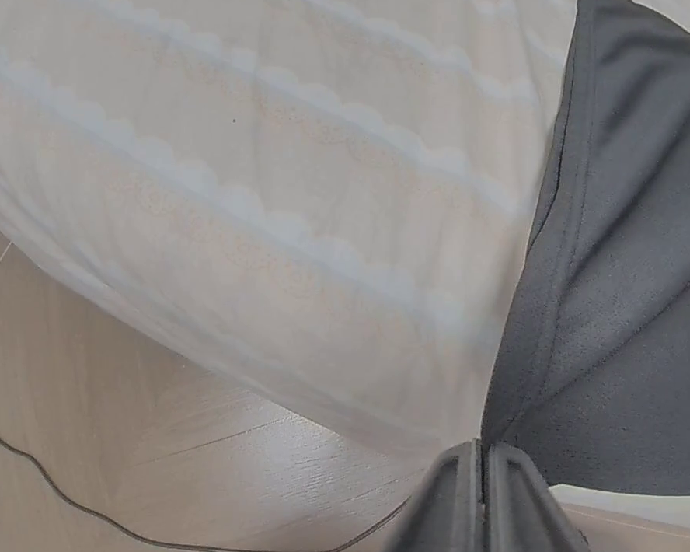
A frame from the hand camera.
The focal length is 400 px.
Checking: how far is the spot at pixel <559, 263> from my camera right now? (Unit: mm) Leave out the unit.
185

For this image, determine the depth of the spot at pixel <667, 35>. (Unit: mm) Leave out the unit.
243

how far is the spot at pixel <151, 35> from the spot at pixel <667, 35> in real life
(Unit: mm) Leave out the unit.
415

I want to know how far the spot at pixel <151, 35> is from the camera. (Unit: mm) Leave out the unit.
240

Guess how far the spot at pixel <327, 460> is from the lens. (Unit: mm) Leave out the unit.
578

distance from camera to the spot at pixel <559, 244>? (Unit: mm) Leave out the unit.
188

